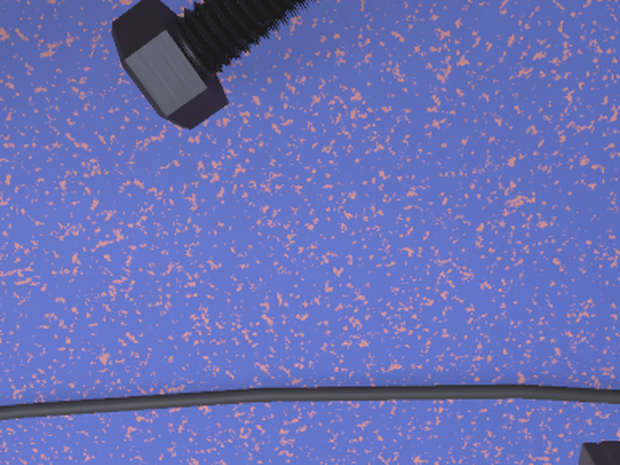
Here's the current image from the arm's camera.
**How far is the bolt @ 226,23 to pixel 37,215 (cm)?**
I get 7.2 cm.

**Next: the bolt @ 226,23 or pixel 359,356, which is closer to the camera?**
Pretty sure it's the bolt @ 226,23.

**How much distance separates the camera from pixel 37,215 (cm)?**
Approximately 22.7 cm.

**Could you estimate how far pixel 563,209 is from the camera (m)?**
The camera is 0.233 m from pixel 563,209.

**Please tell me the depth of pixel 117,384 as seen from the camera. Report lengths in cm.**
Roughly 24.5 cm.

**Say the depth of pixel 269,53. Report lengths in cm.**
Somewhere near 21.7 cm.

